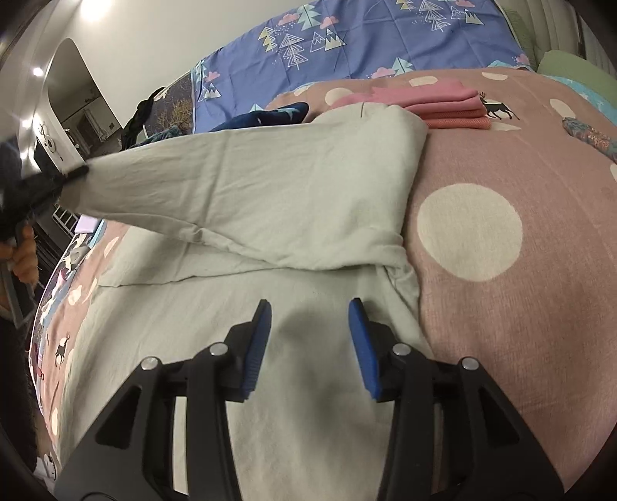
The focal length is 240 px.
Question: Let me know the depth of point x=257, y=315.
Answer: 10.0 centimetres

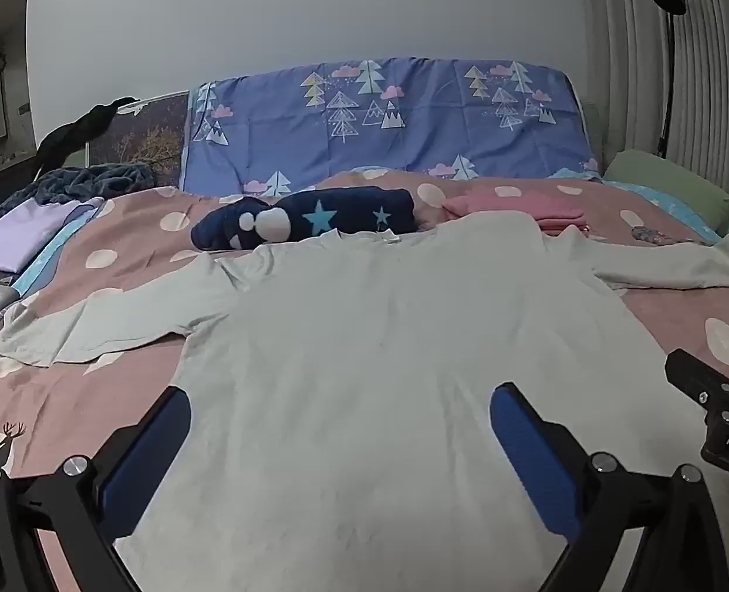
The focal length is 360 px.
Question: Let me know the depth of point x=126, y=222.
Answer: 65.1 centimetres

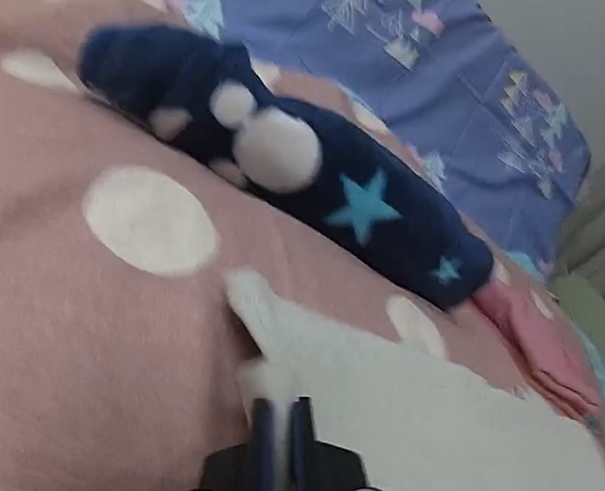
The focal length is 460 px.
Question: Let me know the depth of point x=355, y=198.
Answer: 34.5 centimetres

